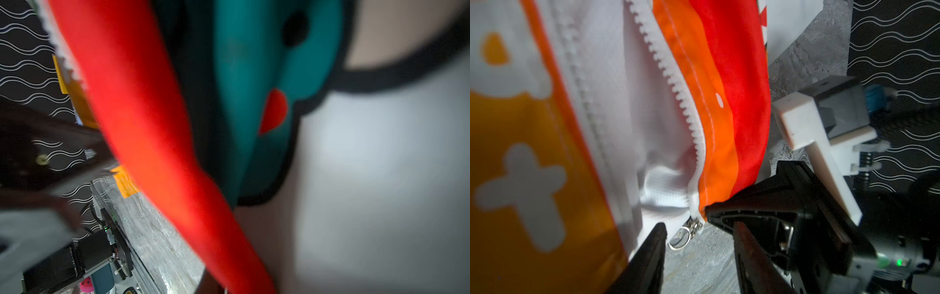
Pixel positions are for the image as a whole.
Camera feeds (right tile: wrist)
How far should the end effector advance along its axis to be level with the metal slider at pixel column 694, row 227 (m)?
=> Roughly 0.046 m ahead of the tips.
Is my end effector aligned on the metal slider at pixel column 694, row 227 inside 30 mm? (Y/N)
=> N
